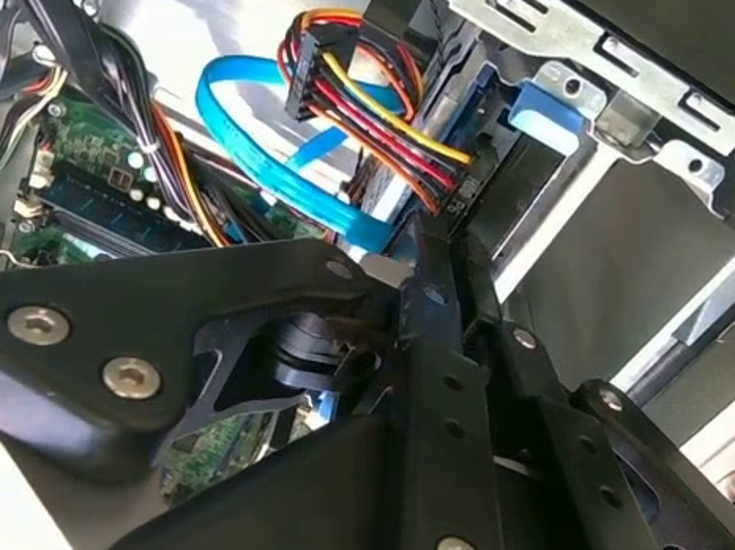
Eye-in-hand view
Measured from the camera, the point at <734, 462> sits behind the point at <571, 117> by 26 cm.
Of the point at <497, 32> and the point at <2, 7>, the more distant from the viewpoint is the point at <2, 7>.
